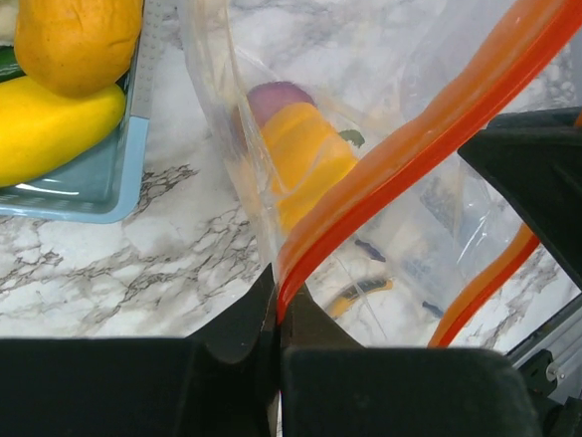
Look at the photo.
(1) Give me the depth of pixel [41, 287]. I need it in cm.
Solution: About 29.1 cm from the camera.
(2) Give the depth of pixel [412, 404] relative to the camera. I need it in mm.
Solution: 30 mm or so.
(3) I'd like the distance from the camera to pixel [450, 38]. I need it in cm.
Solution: 44.5 cm or so.
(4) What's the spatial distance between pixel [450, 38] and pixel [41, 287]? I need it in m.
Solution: roughly 0.476 m
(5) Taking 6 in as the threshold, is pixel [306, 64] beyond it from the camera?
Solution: Yes.
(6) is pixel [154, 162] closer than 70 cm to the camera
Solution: Yes.
